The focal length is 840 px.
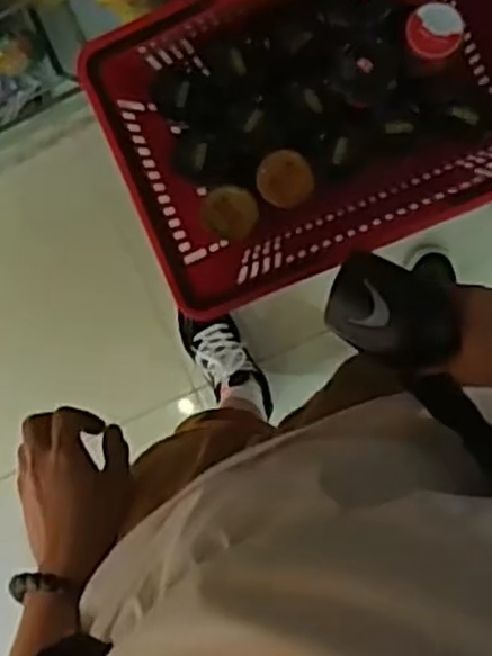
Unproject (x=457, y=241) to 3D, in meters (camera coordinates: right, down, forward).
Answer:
(0.372, -0.156, 1.486)

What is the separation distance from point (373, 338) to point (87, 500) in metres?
0.244

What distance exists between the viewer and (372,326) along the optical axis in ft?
2.011

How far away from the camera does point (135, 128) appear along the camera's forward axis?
0.940 meters

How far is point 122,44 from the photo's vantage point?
889 millimetres

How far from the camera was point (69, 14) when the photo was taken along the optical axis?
1255mm

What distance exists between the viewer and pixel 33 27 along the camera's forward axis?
3.550ft

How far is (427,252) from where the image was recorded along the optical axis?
58.54 inches

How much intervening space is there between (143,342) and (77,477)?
917mm

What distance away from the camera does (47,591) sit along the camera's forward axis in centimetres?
58.0

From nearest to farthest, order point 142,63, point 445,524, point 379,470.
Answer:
point 445,524
point 379,470
point 142,63

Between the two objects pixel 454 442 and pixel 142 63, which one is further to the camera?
pixel 142 63

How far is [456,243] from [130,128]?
75.0cm

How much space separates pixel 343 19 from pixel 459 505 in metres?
0.575

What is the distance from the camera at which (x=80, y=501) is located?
63.6 centimetres

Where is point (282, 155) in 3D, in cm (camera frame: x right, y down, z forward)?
(4.0, -19.3, 92.2)

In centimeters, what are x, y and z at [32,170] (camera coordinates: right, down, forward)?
(-41.7, -30.7, 159.2)

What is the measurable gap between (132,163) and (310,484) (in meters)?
0.546

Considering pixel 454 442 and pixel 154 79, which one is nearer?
pixel 454 442

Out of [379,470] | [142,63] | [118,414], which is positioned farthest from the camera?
[118,414]

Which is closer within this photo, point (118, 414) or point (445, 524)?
point (445, 524)

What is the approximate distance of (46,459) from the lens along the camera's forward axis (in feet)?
2.145

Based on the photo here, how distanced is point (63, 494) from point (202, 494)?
170 millimetres
